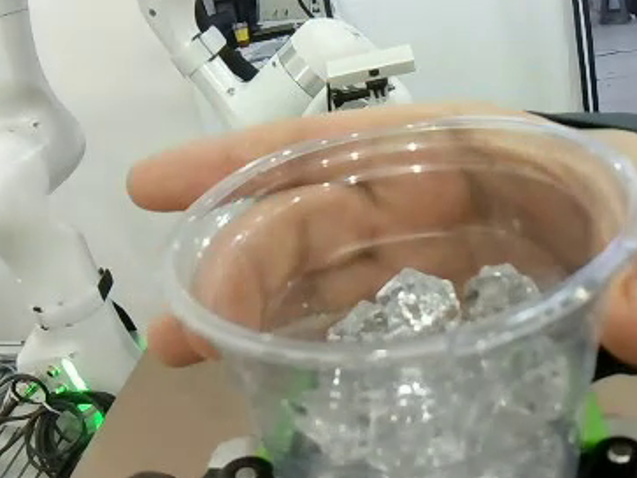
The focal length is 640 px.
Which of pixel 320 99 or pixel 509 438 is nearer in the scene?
pixel 509 438

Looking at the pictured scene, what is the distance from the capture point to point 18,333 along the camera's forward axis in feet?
7.524

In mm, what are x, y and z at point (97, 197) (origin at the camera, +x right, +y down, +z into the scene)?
(-688, -118, 1857)

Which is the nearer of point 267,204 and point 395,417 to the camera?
point 395,417

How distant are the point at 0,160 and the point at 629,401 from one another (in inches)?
27.30

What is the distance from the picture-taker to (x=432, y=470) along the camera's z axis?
3.29 inches

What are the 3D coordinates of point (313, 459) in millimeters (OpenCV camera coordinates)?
(-1, 33, 89)

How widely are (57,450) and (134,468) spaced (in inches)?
10.76

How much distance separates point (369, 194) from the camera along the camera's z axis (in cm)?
13.4

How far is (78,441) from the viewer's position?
735mm

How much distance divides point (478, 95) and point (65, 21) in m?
1.455

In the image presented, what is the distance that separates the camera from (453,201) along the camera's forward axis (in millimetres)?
134

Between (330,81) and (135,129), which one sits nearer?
(330,81)

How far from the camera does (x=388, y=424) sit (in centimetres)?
8.1

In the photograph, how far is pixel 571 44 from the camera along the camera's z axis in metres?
2.081

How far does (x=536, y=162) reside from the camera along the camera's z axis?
11.9 centimetres

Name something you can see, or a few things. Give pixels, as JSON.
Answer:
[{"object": "clear plastic cup", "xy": [413, 345]}]

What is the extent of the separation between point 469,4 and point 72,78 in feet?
4.461
